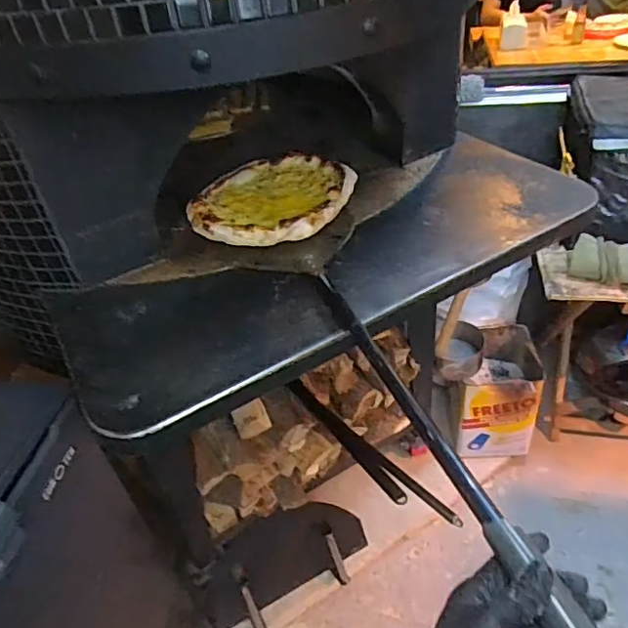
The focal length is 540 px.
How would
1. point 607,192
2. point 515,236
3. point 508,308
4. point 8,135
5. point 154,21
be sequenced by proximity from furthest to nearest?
point 508,308, point 607,192, point 515,236, point 8,135, point 154,21

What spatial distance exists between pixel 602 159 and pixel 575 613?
3.991 ft

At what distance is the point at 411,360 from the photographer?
1.434 m

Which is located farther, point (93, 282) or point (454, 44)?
point (454, 44)

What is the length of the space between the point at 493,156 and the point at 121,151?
0.649m

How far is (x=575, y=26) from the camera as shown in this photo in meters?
2.207

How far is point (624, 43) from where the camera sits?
2.155 metres

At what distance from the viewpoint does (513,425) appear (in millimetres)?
1671

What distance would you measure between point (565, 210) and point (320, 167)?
413mm

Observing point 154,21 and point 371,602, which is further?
point 371,602

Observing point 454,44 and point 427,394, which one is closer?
point 454,44

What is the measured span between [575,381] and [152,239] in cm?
154.1

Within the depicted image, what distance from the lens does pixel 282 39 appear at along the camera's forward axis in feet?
1.693

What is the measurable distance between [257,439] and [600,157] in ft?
3.519

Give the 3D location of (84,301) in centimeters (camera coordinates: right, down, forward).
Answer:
(-33.0, -1.9, 77.6)

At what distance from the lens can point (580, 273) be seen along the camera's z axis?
1401mm

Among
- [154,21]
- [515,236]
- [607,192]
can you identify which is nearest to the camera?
[154,21]

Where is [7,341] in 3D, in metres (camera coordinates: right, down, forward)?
(-0.825, 0.073, 1.458)

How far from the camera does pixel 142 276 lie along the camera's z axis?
80.5cm

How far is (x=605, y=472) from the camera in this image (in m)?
1.750

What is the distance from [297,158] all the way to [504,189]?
0.368 metres

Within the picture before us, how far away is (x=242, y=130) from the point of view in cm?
122.5

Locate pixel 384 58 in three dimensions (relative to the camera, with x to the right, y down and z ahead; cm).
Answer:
(11.5, -41.9, 87.1)
